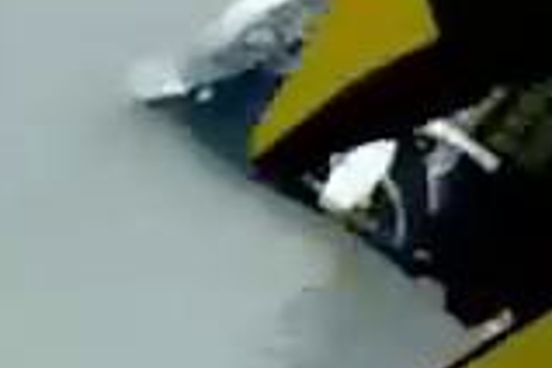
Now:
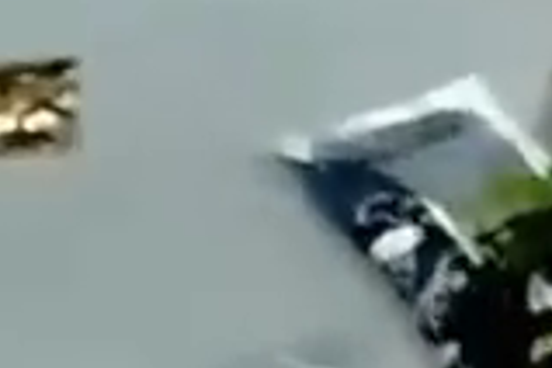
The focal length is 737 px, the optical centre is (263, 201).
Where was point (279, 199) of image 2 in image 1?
[157, 162]
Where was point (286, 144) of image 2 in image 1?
[142, 80]
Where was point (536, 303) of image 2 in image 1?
out of view
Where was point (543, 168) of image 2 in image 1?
out of view
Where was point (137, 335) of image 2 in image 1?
out of view
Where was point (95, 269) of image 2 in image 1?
out of view
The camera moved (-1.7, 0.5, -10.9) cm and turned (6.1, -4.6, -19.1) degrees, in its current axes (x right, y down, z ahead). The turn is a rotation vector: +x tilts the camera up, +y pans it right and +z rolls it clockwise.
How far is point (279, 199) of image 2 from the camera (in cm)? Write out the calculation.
Match in image 1: (157, 162)
Lens distortion: small
With the camera's turn undone = (157, 162) rotated by (-6.1, 4.6, 19.1) degrees = (221, 217)
Parallax in x = 221 − 279 = -58 px
Pixels from centre = 221 − 263 = -42 px
Depth = (focal length × move right − pixels from centre × move ahead) / parallax = (737 × (-1.7) − (-42) × (-10.9)) / (-58) = (-1252.9 − 457.8) / (-58) = -1710.7 / (-58) = 29.5 cm
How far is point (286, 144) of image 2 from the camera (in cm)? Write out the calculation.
Match in image 1: (142, 80)
Lens distortion: small
With the camera's turn undone = (142, 80) rotated by (-6.1, 4.6, 19.1) degrees = (235, 136)
Parallax in x = 235 − 286 = -51 px
Pixels from centre = 235 − 263 = -28 px
Depth = (focal length × move right − pixels from centre × move ahead) / parallax = (737 × (-1.7) − (-28) × (-10.9)) / (-51) = (-1252.9 − 305.2) / (-51) = -1558.1 / (-51) = 30.6 cm
